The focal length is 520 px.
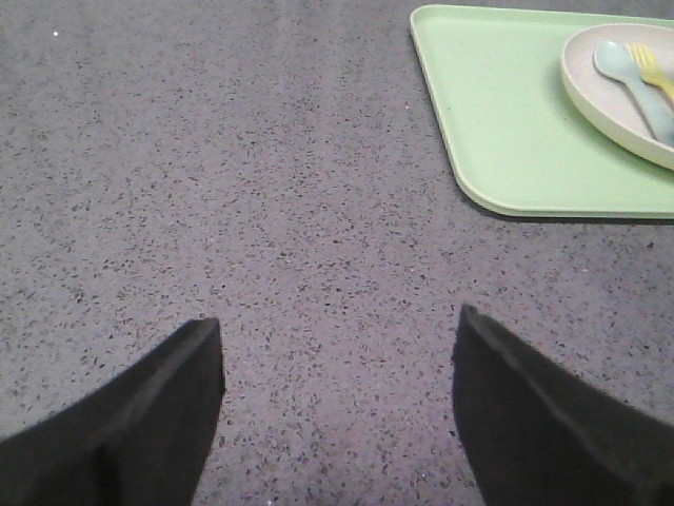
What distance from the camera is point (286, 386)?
23.6 cm

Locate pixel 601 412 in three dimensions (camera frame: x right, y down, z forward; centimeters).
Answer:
(3.8, 2.6, 7.5)

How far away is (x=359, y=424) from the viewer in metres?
0.228

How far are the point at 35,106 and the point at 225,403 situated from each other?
10.11 inches

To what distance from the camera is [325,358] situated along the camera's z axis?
24.7cm

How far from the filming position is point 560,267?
0.300m

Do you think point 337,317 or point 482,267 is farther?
point 482,267

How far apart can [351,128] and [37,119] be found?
8.29 inches

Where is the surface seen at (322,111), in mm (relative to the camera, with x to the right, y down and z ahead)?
(-11, -87, 380)

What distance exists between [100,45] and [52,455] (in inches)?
16.48

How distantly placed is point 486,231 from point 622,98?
7.90 inches

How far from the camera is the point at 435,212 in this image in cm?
32.0

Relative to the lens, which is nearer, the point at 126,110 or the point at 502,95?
the point at 126,110

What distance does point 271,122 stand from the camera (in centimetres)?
36.6

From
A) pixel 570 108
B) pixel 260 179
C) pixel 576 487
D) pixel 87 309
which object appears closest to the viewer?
pixel 576 487

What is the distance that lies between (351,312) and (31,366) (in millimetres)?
149

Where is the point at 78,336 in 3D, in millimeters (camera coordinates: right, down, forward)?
(-121, 50, 244)

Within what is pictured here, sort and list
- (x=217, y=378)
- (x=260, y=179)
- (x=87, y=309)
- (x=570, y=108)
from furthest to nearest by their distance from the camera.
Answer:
1. (x=570, y=108)
2. (x=260, y=179)
3. (x=87, y=309)
4. (x=217, y=378)

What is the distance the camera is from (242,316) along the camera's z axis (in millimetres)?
258

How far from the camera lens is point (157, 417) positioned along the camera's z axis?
0.080 meters

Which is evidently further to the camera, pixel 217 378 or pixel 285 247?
pixel 285 247

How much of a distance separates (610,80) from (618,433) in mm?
434

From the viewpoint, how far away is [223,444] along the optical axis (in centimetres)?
21.7
